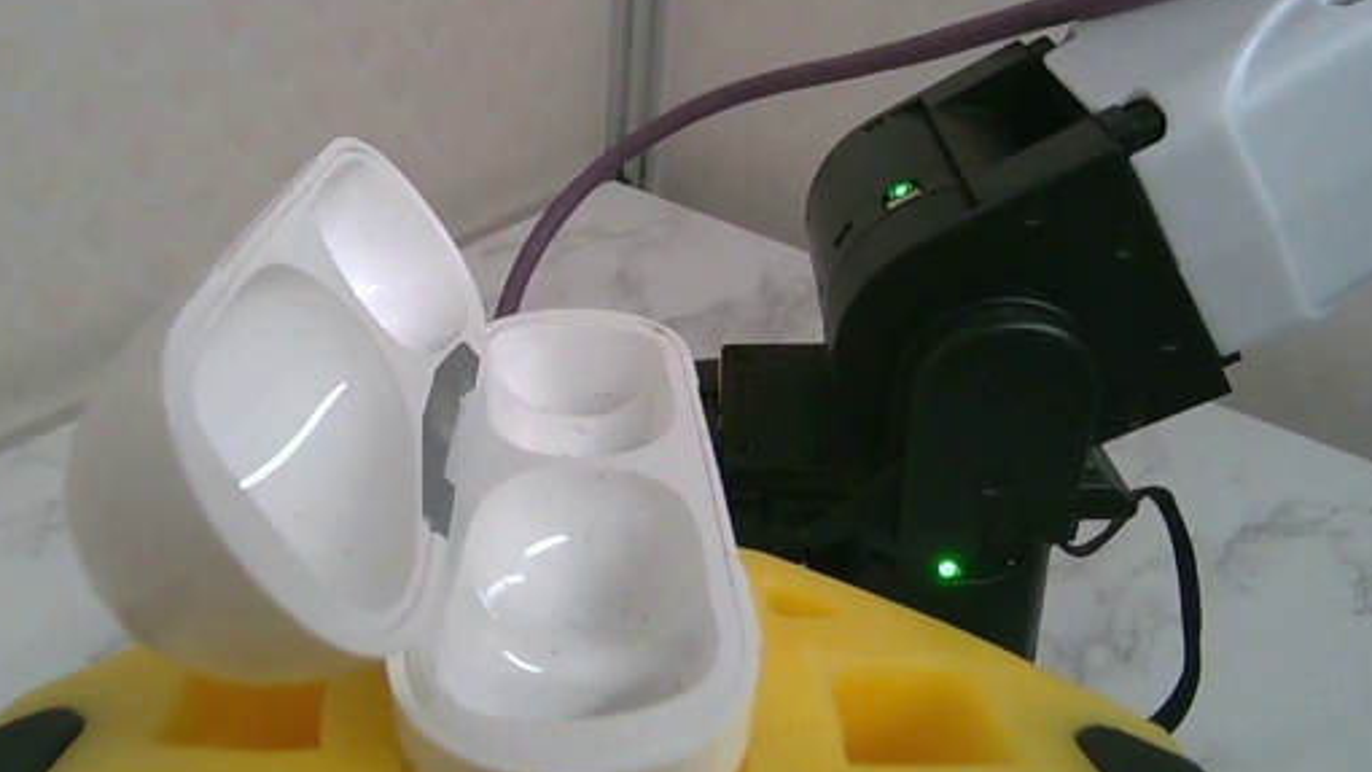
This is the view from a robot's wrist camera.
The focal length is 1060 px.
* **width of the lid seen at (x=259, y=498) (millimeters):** 23
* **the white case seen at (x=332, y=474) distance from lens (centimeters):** 7
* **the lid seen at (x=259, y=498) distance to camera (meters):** 0.06
